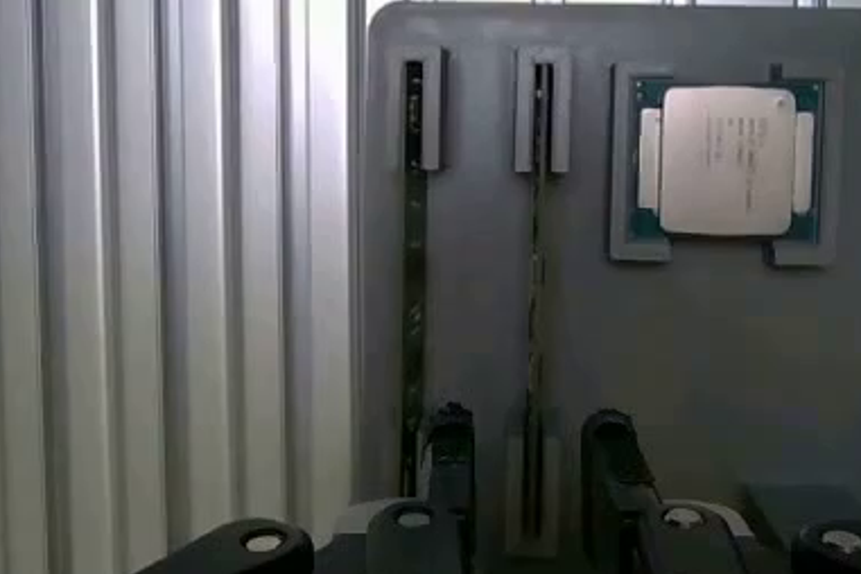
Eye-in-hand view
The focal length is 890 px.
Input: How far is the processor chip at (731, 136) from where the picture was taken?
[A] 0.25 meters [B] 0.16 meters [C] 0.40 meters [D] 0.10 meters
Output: [A]
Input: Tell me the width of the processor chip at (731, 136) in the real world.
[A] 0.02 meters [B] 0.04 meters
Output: [B]
